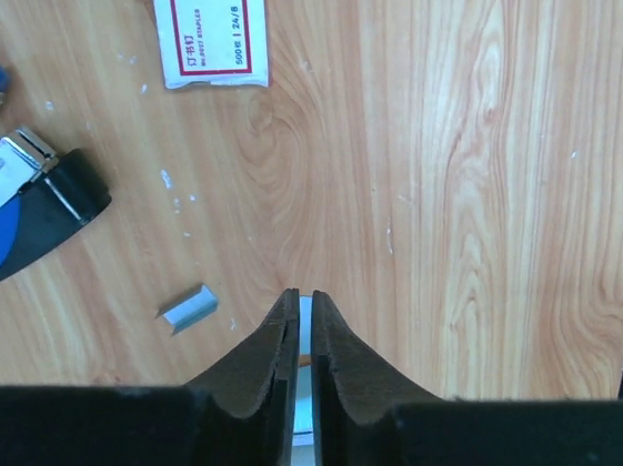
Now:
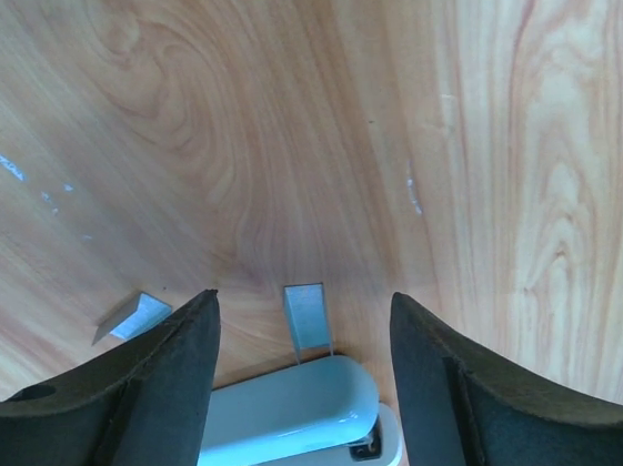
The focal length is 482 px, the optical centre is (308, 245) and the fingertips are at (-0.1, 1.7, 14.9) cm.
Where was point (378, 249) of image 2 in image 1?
[363, 275]
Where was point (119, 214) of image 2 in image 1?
[214, 221]
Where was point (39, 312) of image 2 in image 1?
[124, 290]
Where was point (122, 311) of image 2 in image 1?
[181, 298]
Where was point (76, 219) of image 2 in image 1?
[186, 220]
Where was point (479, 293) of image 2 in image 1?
[421, 323]
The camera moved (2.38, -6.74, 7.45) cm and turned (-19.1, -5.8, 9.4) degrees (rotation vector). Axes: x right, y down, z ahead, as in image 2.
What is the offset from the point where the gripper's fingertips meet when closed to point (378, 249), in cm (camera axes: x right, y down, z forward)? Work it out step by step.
Same point in image 1: (363, 275)
Lens distortion: small
Without the rotation = (363, 275) rotated by (19.1, 5.8, -9.4) degrees = (407, 96)
Parallax in y = 96 - 249 = -153 px
Pixels from centre = 96 - 245 = -149 px
Depth = (focal length * move down - pixels from centre * move ahead) / parallax = (482 * (-6.74) - (-149) * 7.45) / (-153) = (-3248.68 - (-1110.05)) / (-153) = -2138.63 / (-153) = 14.0 cm
Right of the camera = (x - centre x) * depth / focal length = (378 - 308) * 14.0 / 482 = 2.0 cm
Down from the camera = (y - centre y) * depth / focal length = (249 - 245) * 14.0 / 482 = 0.1 cm
Offset = (right, down, depth) - fingertips = (2.0, 0.1, 14.0) - (-0.1, 1.7, 14.9) = (2.1, -1.6, -0.9) cm
Would the fingertips close on that exact spot? maybe
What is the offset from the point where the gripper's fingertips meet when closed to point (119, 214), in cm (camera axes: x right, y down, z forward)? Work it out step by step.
Same point in image 1: (214, 221)
Lens distortion: small
Without the rotation = (214, 221) rotated by (19.1, 5.8, -9.4) degrees = (243, 66)
Parallax in y = 66 - 214 = -148 px
Pixels from centre = 66 - 245 = -179 px
Depth = (focal length * move down - pixels from centre * move ahead) / parallax = (482 * (-6.74) - (-179) * 7.45) / (-148) = (-3248.68 - (-1333.55)) / (-148) = -1915.13 / (-148) = 12.9 cm
Right of the camera = (x - centre x) * depth / focal length = (119 - 308) * 12.9 / 482 = -5.1 cm
Down from the camera = (y - centre y) * depth / focal length = (214 - 245) * 12.9 / 482 = -0.8 cm
Offset = (right, down, depth) - fingertips = (-5.1, -0.8, 12.9) - (-0.1, 1.7, 14.9) = (-5.0, -2.5, -2.0) cm
Would the fingertips close on that exact spot? no
